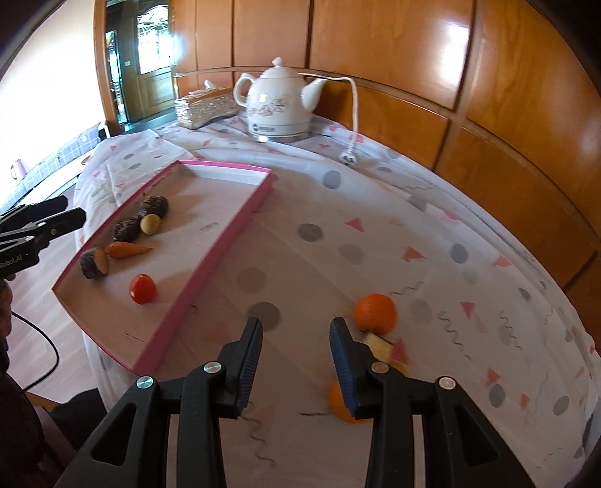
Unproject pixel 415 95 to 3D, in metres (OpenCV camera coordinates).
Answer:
(0.227, -0.314, 0.306)

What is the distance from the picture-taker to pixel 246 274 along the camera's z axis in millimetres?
230

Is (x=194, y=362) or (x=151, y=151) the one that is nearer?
(x=194, y=362)

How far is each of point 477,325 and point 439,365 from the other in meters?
0.086

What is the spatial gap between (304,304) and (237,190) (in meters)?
0.200

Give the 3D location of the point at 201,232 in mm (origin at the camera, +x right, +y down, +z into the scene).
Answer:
(-114, -36, 261)

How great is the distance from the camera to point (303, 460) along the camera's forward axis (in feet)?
0.412

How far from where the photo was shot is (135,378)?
0.494 ft

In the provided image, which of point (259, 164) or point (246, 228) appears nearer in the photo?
point (246, 228)

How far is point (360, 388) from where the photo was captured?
0.069m

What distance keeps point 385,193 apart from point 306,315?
218 millimetres

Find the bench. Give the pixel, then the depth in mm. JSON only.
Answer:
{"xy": [337, 240], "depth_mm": 269}

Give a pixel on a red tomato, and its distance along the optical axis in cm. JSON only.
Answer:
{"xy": [142, 288], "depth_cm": 18.3}

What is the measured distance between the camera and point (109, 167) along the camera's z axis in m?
0.410

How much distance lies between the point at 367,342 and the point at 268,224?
178 mm

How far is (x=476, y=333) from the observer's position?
200mm

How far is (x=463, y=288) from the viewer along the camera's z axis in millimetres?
239

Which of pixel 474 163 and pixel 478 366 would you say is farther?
pixel 474 163

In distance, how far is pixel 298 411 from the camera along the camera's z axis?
5.99 inches
